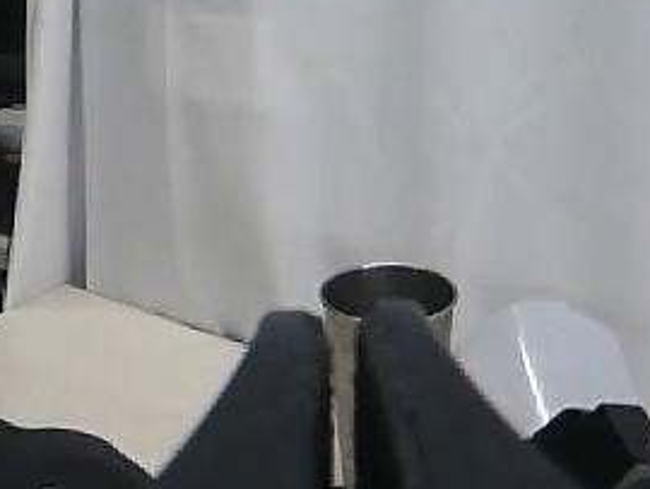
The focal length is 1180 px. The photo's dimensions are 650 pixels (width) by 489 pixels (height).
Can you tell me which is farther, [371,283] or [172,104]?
[172,104]

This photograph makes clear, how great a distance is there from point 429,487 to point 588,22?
0.709 m

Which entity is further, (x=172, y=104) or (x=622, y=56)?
(x=172, y=104)

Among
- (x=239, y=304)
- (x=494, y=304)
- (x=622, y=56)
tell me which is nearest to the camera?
(x=622, y=56)

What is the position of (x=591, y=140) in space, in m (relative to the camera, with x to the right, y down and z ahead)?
(0.174, -0.068, 0.780)

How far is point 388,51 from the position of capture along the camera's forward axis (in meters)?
0.839

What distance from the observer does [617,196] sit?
782 mm

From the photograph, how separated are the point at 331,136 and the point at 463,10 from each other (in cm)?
15.0

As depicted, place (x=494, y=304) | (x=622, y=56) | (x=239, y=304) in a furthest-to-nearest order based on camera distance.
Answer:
(x=239, y=304), (x=494, y=304), (x=622, y=56)

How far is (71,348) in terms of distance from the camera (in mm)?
1000

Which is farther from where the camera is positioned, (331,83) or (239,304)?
(239,304)

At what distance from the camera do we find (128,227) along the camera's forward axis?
1.037 m

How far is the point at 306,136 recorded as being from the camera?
901 mm

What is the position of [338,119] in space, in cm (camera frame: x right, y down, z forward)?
(1.0, -9.3, 88.0)

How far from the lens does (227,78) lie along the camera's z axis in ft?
3.025

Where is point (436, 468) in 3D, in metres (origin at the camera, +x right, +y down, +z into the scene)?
(0.008, 0.015, 0.085)

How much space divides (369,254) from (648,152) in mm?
235

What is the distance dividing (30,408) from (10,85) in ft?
2.131

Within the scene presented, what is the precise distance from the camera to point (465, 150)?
832 mm

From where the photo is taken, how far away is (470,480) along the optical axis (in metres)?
0.083

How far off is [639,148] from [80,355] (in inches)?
19.19

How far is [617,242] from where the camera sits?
792mm

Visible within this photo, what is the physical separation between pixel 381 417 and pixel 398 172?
0.776 metres
